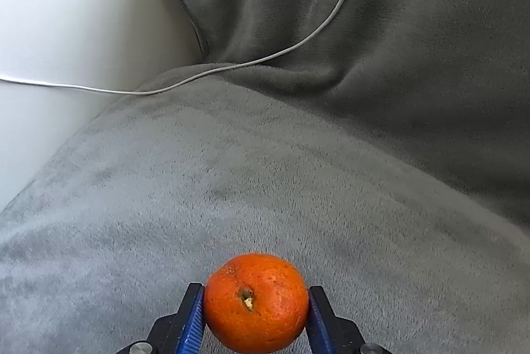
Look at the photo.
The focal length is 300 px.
breadth of the big orange seen at (256, 299) = 0.039 metres.
